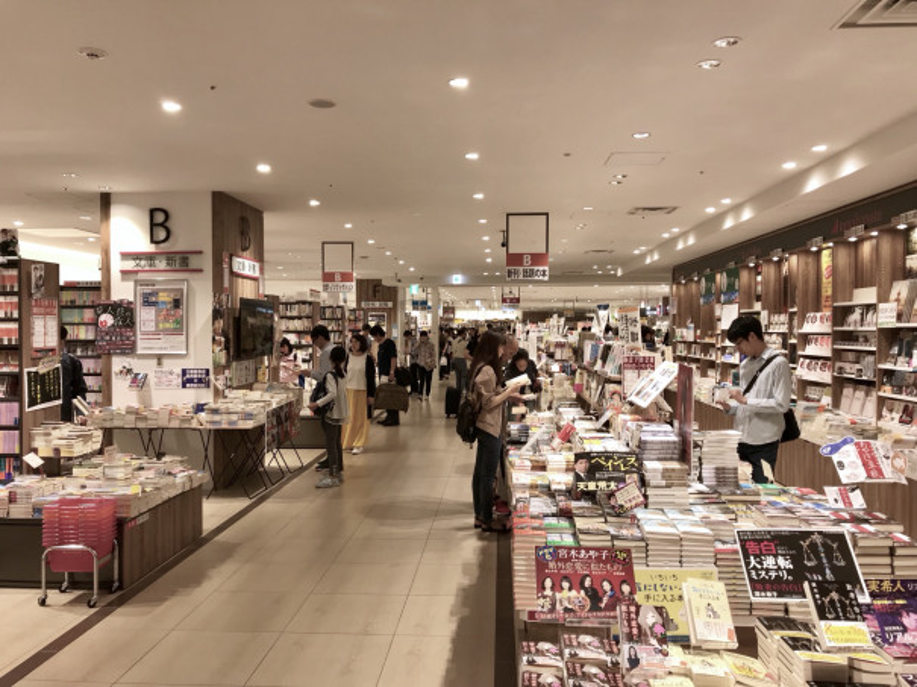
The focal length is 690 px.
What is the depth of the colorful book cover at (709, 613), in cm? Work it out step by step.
Edges: (704, 579), (715, 649)
Physical size ≈ 22.0 cm
Size in pixels = √((715 − 704)² + (649 − 579)²) = 71 px
Distance = focal length × physical size ÷ size in pixels = 690 × 22.0 ÷ 71 = 213.8 cm
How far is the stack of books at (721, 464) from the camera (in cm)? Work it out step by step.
Edges: (721, 430), (721, 491)
Physical size ≈ 28.7 cm
Size in pixels = 491 − 430 = 61 px
Distance = focal length × physical size ÷ size in pixels = 690 × 28.7 ÷ 61 = 324.6 cm
